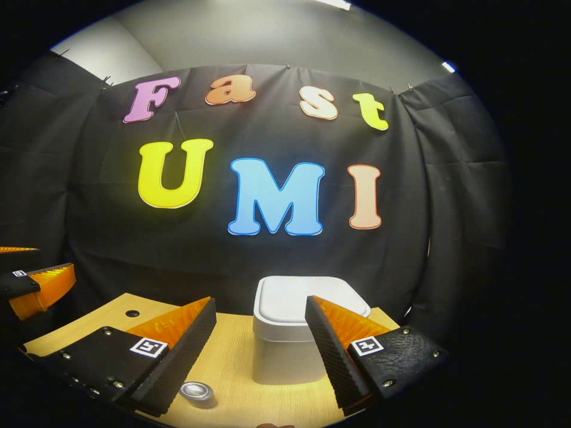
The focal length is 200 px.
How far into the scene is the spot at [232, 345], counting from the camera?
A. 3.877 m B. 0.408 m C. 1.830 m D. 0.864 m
B
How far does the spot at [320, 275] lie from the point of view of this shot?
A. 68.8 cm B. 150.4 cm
A
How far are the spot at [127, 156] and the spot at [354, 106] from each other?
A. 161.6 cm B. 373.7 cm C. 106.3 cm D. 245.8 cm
C
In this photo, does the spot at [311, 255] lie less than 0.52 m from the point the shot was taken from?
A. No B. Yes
A
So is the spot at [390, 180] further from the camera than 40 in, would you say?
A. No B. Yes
A
